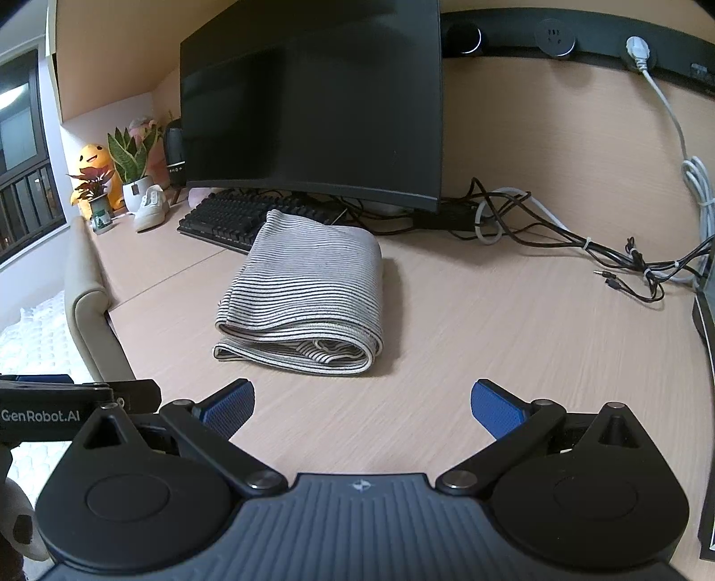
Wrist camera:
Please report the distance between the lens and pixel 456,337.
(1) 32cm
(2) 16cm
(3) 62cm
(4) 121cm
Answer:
(1) 32cm
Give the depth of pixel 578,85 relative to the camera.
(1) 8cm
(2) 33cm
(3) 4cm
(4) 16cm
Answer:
(2) 33cm
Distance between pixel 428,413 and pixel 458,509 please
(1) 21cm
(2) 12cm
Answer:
(1) 21cm
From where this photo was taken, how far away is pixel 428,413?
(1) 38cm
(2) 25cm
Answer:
(2) 25cm
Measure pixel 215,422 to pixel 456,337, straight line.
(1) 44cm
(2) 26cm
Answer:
(2) 26cm
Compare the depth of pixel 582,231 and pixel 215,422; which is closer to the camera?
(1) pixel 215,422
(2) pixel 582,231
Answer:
(1) pixel 215,422
